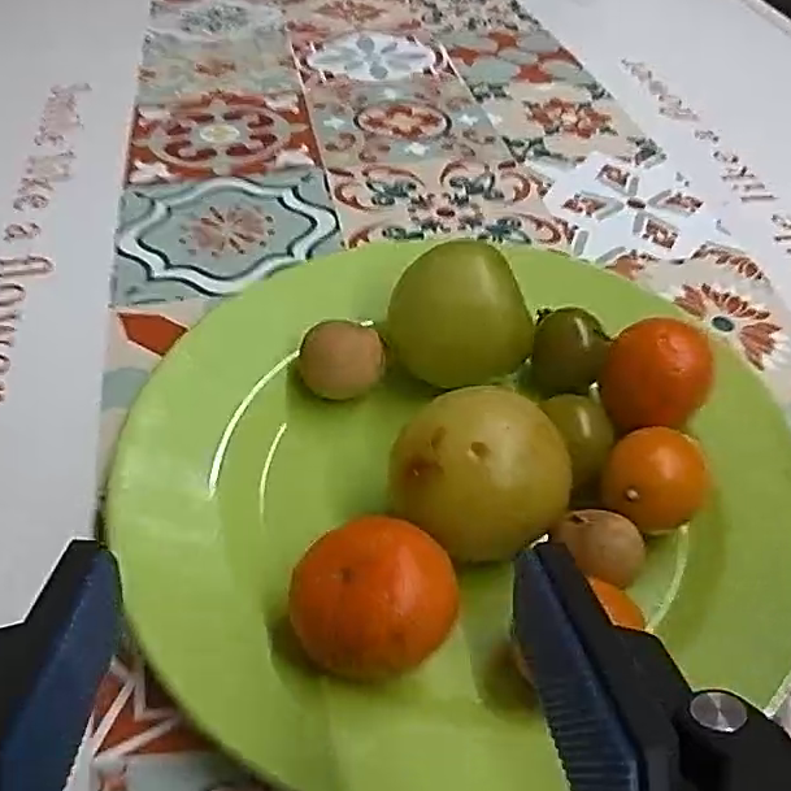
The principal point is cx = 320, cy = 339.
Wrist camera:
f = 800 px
Query: In inches, what is the displacement from the camera's optical center to the tangerine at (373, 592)? Use the axes x forward, y right, z up.
Result: (7.1, 0.5, -2.2)
